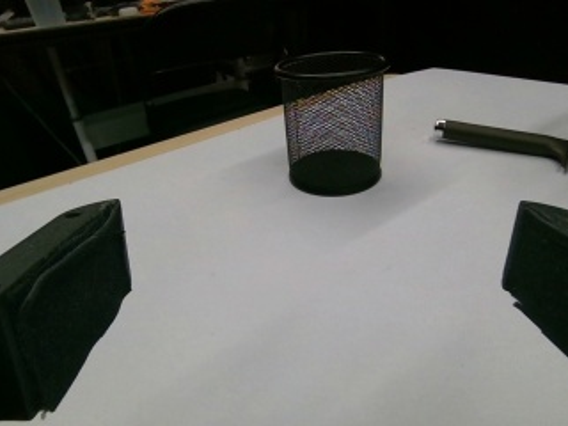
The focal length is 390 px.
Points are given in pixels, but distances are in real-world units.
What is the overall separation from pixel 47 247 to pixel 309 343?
15.0cm

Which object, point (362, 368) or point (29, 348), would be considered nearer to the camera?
point (29, 348)

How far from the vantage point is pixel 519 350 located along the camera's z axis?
0.595 ft

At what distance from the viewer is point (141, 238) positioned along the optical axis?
292 mm

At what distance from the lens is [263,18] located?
3.672 ft

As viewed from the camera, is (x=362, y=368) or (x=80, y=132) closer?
(x=362, y=368)

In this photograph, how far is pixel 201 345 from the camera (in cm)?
20.1

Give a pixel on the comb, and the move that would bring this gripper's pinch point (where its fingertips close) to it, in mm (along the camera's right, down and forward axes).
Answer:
(552, 149), offset (227, -62, 223)

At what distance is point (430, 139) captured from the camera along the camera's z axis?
40.8cm

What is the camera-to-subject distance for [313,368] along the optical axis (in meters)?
0.183

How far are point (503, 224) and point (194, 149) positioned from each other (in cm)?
31.8

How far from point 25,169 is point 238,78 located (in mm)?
876

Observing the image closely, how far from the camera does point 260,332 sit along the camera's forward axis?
0.670ft

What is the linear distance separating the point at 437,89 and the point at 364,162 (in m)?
0.344

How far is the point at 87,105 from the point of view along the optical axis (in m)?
1.540

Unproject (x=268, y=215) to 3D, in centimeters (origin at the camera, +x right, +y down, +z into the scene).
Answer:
(-1.2, 0.2, 30.4)

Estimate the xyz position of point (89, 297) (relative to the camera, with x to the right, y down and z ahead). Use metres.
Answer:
(-0.040, 0.017, 0.079)

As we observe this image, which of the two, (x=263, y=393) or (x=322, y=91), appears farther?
(x=322, y=91)
